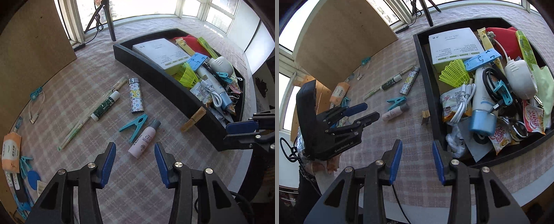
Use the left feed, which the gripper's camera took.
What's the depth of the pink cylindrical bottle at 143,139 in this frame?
That's 16.1 centimetres.
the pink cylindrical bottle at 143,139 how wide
Roughly 2.0 centimetres.
